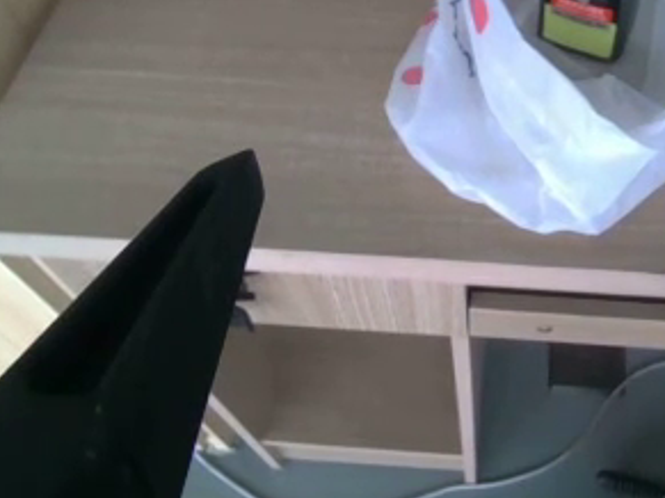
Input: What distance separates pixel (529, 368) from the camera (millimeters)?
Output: 1111
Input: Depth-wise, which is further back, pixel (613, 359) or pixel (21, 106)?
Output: pixel (613, 359)
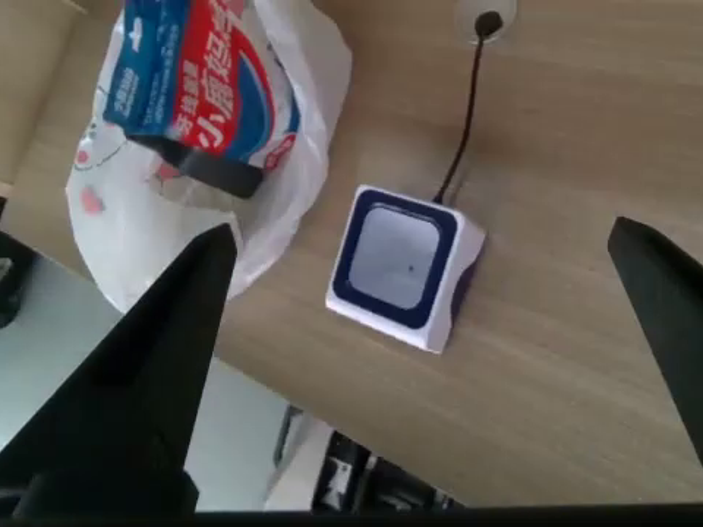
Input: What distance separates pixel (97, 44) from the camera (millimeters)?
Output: 670
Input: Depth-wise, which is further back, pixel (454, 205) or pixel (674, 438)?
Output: pixel (454, 205)
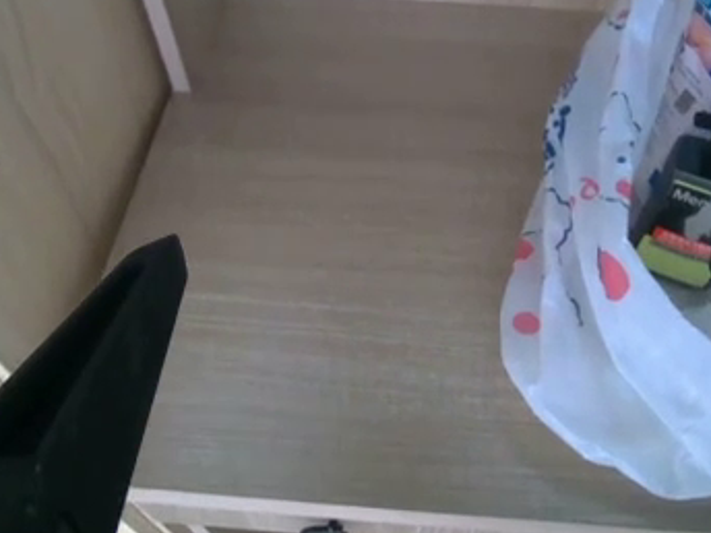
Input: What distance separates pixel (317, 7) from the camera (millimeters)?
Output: 639
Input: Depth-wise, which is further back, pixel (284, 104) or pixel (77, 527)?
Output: pixel (284, 104)
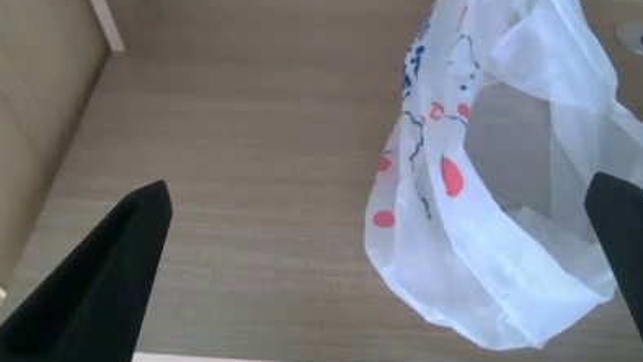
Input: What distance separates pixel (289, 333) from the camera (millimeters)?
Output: 393
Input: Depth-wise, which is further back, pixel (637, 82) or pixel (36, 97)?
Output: pixel (637, 82)
